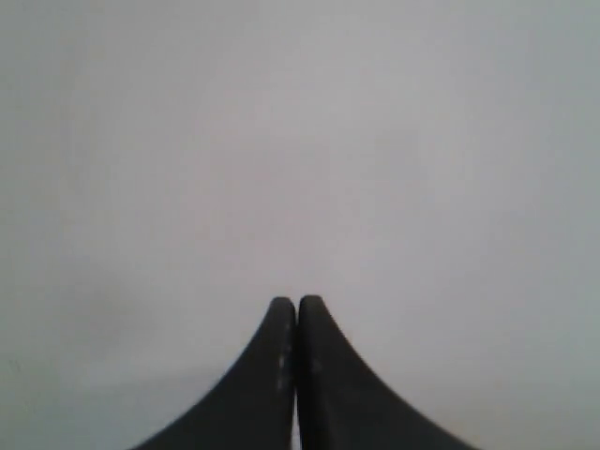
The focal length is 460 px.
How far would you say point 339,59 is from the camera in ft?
1.092

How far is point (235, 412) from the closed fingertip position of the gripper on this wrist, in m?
0.053

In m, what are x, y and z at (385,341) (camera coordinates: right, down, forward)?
(0.059, 0.093, 0.316)

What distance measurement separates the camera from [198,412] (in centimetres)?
6.8

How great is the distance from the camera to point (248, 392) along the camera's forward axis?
7.4 cm

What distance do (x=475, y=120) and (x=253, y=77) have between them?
16.2 centimetres

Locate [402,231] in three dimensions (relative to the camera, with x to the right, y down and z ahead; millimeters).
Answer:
(73, 18, 322)

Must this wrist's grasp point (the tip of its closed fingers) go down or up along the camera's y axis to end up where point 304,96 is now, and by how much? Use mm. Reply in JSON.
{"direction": "up", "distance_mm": 110}

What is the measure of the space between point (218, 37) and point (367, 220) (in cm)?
16.6

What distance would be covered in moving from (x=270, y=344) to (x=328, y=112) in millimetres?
257

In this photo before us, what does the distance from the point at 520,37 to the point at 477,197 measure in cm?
12.6

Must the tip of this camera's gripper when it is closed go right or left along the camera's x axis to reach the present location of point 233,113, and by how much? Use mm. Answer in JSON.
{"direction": "left", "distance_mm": 45}

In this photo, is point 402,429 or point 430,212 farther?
point 430,212

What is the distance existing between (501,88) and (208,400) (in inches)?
13.12

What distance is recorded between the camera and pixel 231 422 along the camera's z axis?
6.5cm

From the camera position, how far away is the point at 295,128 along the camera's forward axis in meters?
0.324

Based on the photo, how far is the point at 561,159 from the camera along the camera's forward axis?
1.109 feet

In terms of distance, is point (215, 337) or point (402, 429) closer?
point (402, 429)

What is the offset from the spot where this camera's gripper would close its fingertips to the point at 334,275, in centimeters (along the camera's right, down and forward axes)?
(2.5, 1.5, 19.5)

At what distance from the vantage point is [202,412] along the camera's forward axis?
68 millimetres

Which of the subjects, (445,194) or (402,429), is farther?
(445,194)

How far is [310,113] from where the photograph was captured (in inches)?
12.85

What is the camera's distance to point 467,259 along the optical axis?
32.4cm

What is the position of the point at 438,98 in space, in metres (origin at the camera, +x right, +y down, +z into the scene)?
(0.101, -0.077, 0.335)
